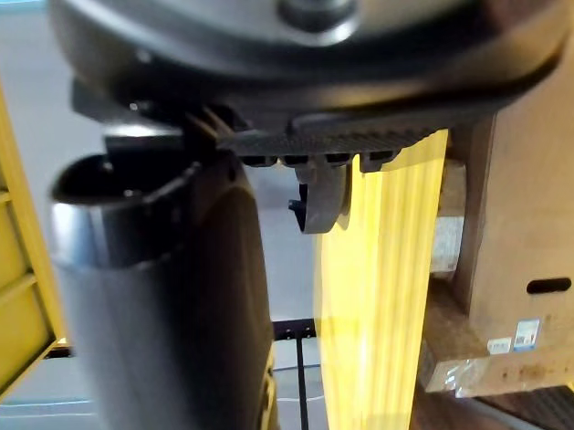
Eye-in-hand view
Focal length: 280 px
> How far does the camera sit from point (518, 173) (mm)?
Approximately 352 mm
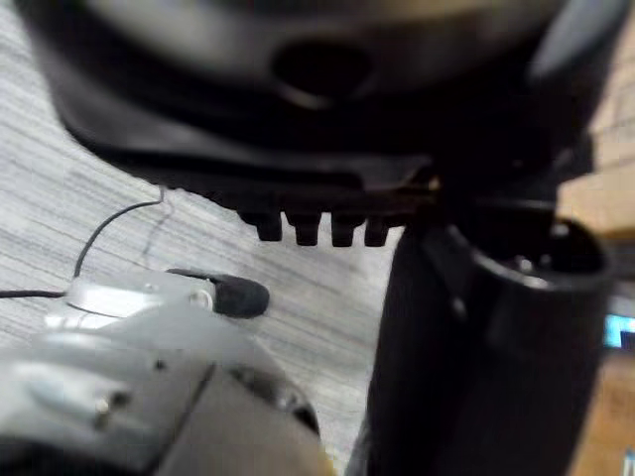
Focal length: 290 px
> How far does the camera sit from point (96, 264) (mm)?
Approximately 519 mm
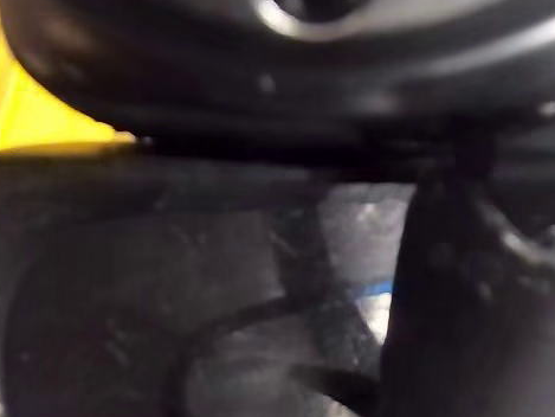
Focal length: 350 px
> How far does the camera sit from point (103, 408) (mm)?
Approximately 65 mm
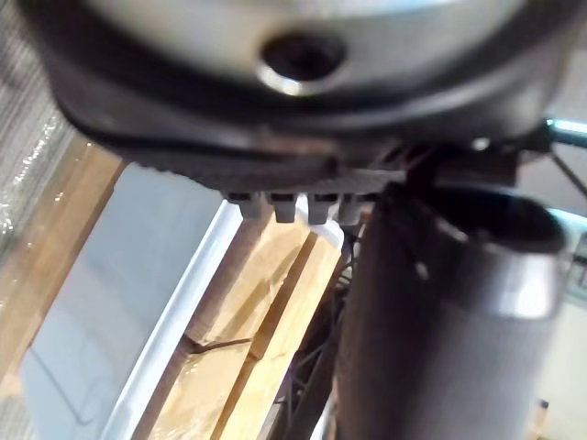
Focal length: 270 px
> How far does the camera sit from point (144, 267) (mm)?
Approximately 384 mm
